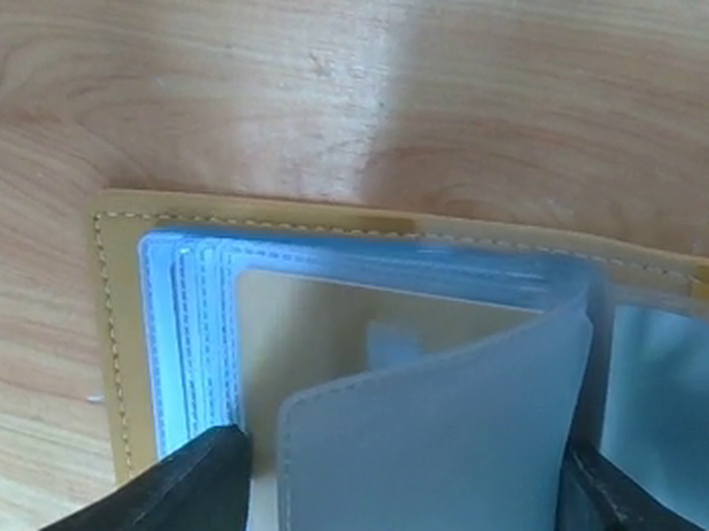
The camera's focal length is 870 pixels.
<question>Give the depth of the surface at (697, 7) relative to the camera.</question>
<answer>0.119 m.</answer>
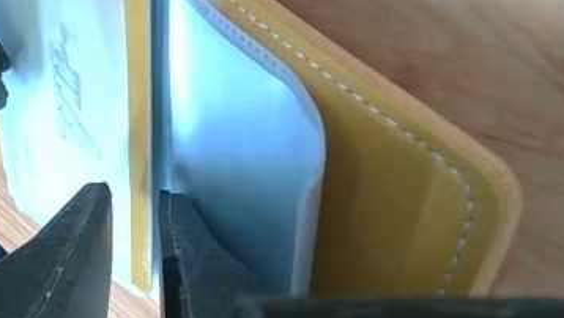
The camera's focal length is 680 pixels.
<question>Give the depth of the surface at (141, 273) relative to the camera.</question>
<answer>0.166 m.</answer>
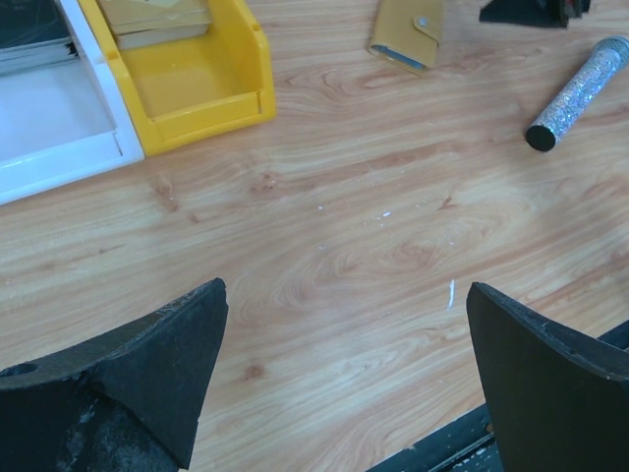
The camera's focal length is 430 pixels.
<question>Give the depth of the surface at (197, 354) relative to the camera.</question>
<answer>0.123 m.</answer>
